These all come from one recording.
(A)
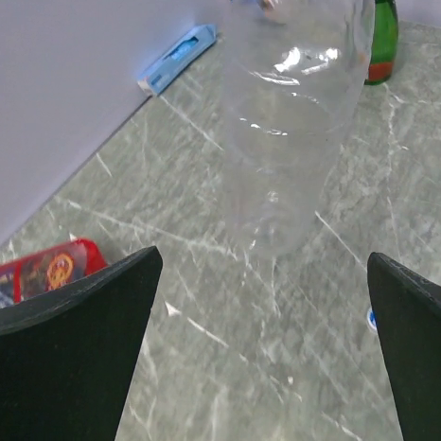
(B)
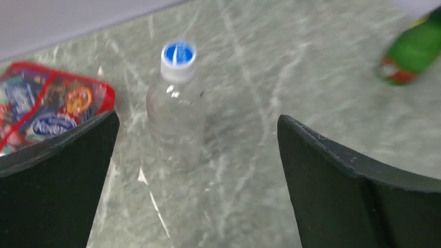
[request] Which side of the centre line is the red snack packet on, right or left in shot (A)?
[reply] Left
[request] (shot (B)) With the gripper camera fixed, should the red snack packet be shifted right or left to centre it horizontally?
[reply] Right
